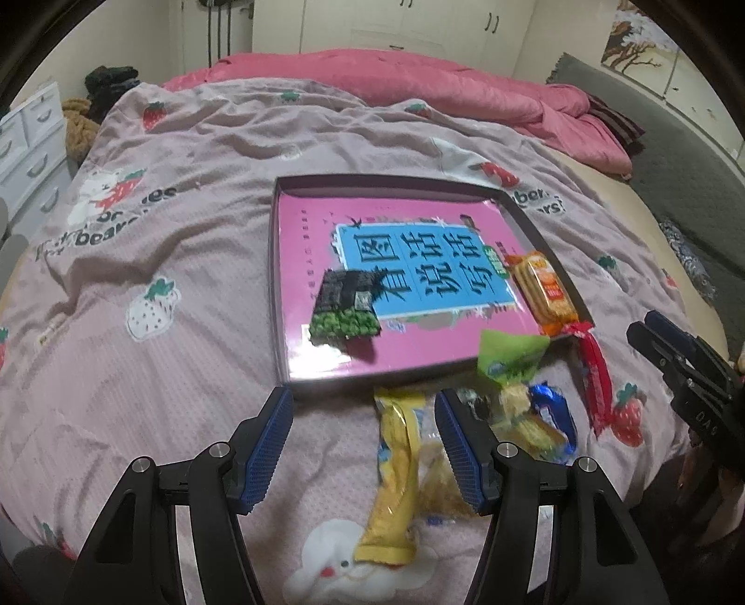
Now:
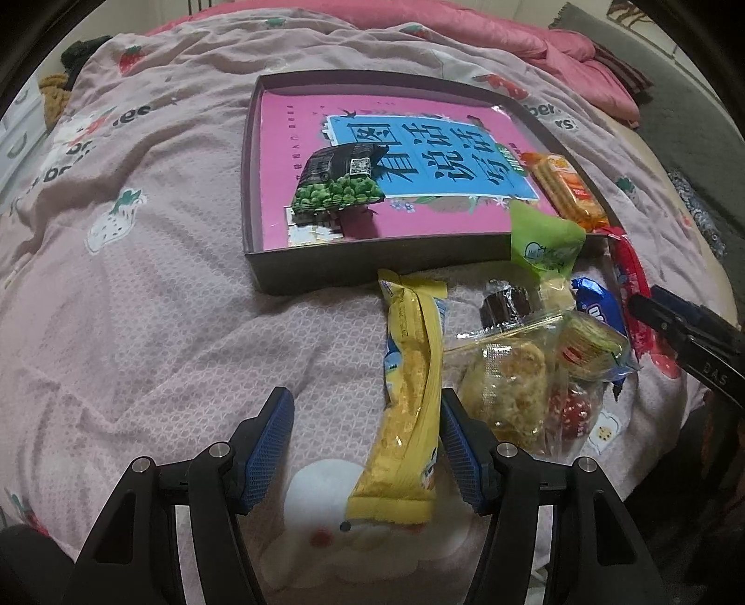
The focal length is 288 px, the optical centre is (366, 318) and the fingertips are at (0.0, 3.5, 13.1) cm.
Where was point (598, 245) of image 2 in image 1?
[565, 341]
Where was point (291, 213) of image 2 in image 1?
[308, 333]
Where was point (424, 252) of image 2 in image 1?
[408, 375]
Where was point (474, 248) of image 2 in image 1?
[447, 368]
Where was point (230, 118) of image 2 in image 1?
[251, 219]
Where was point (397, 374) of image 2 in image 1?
[388, 465]
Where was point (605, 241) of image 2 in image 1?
[571, 339]
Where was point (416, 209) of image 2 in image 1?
[407, 329]
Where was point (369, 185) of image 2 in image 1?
[369, 320]
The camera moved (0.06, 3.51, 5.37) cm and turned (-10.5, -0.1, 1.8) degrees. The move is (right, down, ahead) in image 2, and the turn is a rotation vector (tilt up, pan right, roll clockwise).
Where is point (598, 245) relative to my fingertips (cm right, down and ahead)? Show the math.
Same point in image 1: (565, 341)
Lens distortion: too large to triangulate
Estimated depth ≈ 17.4 cm
Right of the camera ≈ 19.1 cm
Down from the camera ≈ -6.1 cm
From the fingertips = (right, down, depth) − fingertips = (19.1, -6.1, 17.4) − (0.0, 3.5, 13.1) = (19.1, -9.6, 4.3) cm
Would the fingertips close on that exact spot? no
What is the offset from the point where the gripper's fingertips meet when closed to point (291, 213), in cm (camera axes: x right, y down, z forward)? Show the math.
Same point in image 1: (308, 333)
Lens distortion: too large to triangulate
Estimated depth ≈ 15.6 cm
Right of the camera ≈ -4.4 cm
Down from the camera ≈ -6.1 cm
From the fingertips = (right, down, depth) − fingertips = (-4.4, -6.1, 15.6) − (0.0, 3.5, 13.1) = (-4.4, -9.6, 2.5) cm
Would the fingertips close on that exact spot? no
